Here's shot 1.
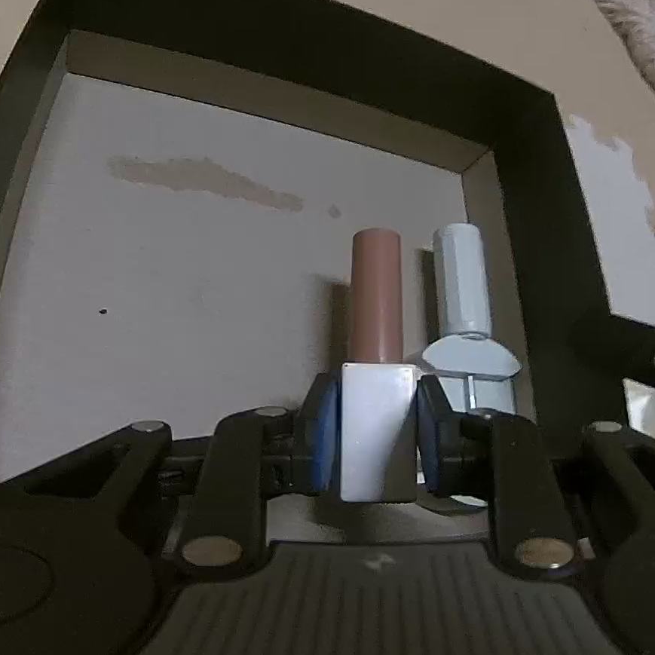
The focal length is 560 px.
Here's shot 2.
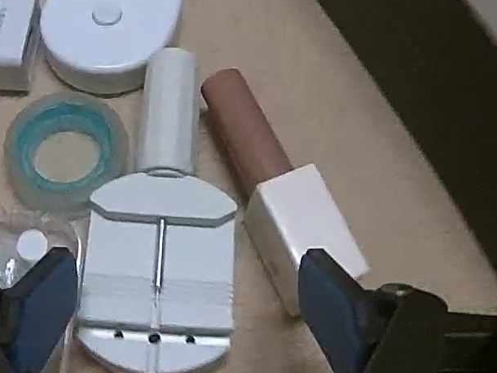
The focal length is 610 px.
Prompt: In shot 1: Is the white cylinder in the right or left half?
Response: right

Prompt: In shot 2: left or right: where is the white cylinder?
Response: left

